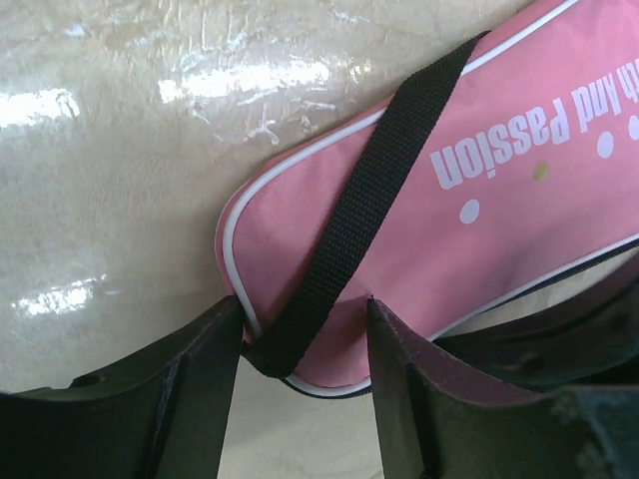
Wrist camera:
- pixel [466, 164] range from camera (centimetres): 15
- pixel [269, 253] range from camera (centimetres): 14
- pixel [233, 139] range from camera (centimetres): 15
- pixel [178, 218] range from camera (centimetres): 14
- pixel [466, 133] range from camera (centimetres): 15
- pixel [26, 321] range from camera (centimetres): 13
